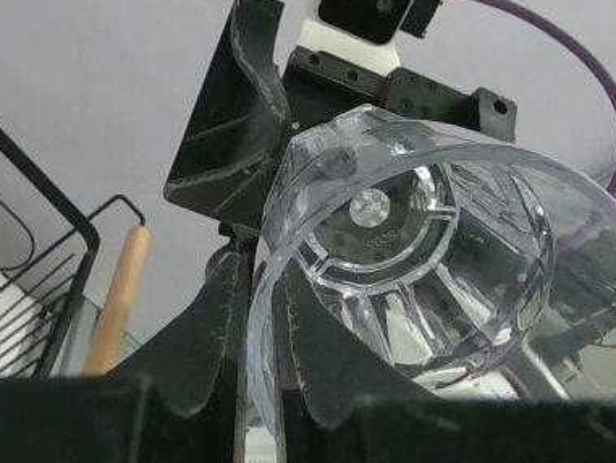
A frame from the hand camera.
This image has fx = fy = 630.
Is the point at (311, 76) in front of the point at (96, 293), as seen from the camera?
Yes.
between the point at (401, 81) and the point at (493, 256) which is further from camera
The point at (401, 81).
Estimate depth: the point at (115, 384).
34mm.
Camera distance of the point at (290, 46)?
622mm.
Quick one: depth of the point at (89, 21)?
588mm.
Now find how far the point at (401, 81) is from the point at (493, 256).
135mm.
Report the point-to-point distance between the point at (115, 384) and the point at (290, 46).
619mm.
